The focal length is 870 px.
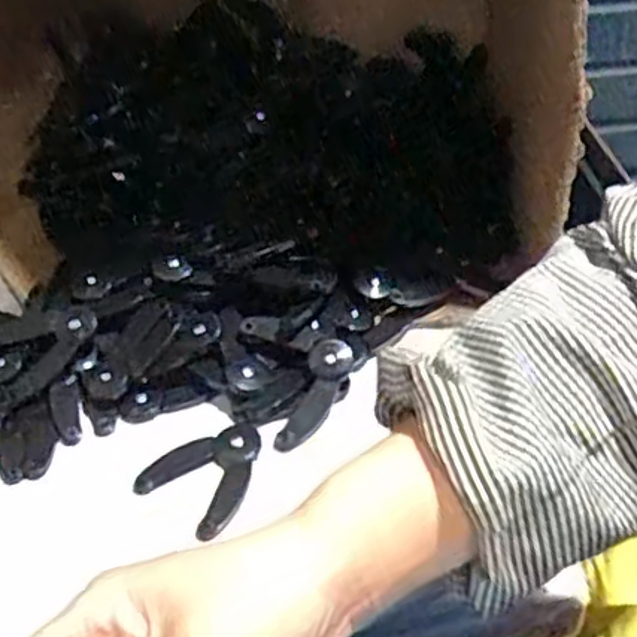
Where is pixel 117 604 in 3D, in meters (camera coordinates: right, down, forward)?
(-0.065, 0.092, 0.286)

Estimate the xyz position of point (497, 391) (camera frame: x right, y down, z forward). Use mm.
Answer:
(70, 29, 342)

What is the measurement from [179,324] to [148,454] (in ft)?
0.335

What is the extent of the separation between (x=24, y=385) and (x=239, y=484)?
18.4cm

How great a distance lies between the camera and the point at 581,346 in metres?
0.355

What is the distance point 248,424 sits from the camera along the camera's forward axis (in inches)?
25.70

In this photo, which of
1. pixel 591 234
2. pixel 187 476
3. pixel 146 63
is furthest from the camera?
pixel 146 63

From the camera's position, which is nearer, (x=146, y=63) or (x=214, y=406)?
(x=214, y=406)

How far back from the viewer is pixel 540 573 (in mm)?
341

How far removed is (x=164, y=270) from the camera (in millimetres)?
707

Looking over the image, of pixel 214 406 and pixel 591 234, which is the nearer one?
pixel 591 234

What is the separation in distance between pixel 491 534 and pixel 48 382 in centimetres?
44.5

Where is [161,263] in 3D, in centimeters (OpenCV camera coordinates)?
(-12.6, -4.5, 70.8)

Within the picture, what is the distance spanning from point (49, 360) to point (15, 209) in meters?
0.122

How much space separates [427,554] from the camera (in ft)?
1.065

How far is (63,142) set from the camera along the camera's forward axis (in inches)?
28.85

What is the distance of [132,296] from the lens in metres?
0.701

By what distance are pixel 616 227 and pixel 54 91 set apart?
1.884 ft

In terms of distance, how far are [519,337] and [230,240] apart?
0.386 m

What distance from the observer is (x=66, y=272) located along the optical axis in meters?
0.716

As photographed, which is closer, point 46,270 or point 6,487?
point 6,487

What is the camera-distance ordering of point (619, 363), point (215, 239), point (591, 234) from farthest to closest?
point (215, 239), point (591, 234), point (619, 363)

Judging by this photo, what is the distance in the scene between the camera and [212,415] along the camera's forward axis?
66.6 cm
